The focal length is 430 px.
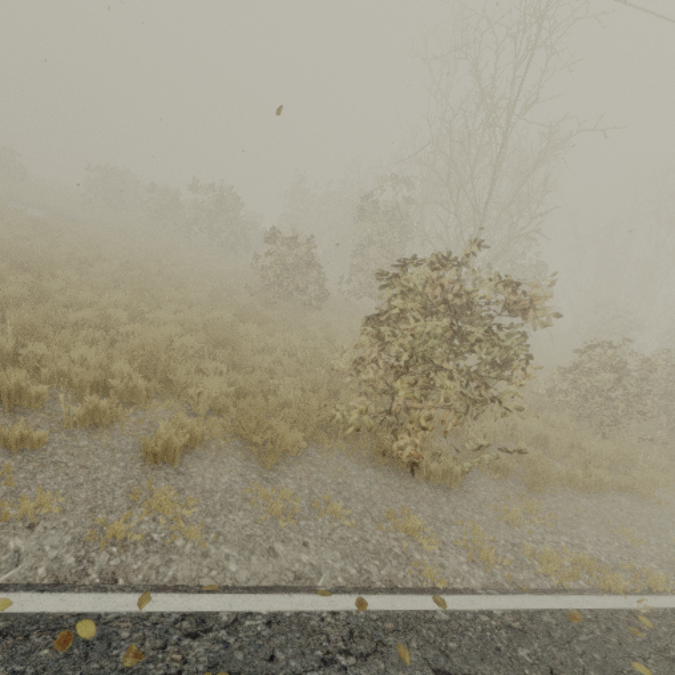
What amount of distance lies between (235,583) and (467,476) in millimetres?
4269

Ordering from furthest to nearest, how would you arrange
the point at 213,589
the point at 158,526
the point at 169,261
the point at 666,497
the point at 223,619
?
the point at 169,261
the point at 666,497
the point at 158,526
the point at 213,589
the point at 223,619

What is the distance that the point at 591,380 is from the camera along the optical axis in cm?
1014

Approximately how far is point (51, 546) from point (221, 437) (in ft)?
8.06

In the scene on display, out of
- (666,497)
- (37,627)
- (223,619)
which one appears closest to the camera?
(37,627)

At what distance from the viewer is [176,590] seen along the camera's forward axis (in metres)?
3.22

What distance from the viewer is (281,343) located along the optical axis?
32.3 ft

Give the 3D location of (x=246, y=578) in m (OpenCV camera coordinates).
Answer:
(-0.80, 2.10, 3.62)

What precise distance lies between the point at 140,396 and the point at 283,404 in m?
2.31

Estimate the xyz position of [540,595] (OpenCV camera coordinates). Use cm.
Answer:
(203, 261, 438)

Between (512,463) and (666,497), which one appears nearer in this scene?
(512,463)

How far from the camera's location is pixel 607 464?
8.08 meters

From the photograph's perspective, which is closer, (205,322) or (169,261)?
(205,322)

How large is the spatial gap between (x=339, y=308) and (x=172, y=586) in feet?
40.7

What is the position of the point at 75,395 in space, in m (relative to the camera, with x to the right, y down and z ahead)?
(-3.52, 0.78, 5.46)

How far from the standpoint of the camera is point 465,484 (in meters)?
6.45

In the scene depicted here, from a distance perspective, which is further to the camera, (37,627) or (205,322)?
(205,322)

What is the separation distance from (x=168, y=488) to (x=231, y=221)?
780 inches

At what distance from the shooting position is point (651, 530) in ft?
22.1

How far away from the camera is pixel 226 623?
10.0ft

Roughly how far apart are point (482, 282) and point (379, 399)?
8.52 ft

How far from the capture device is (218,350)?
8.42 meters

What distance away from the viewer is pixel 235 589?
11.2 ft
